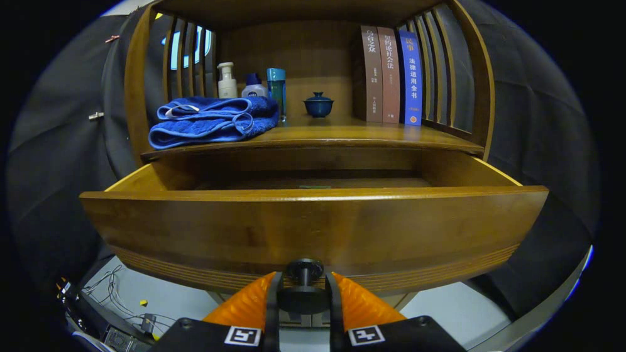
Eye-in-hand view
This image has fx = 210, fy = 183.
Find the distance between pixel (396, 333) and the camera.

5.1 cm

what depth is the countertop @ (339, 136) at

25.7 cm

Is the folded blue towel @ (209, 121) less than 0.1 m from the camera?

no

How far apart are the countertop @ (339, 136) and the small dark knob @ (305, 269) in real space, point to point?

18.8 cm

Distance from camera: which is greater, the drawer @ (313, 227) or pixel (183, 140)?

pixel (183, 140)

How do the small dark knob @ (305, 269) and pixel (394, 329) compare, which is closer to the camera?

pixel (394, 329)

